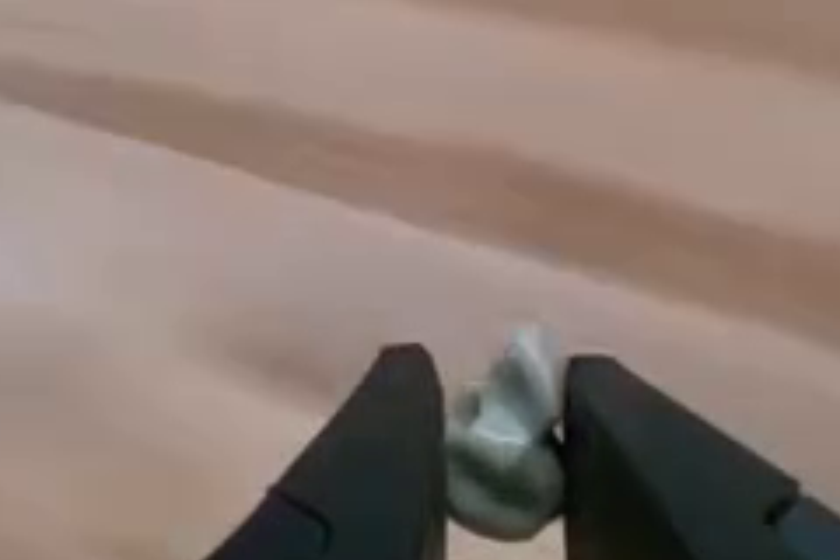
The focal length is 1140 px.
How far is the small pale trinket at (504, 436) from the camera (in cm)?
10.7
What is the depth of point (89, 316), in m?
0.257
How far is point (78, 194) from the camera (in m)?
0.263
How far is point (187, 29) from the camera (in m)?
0.256
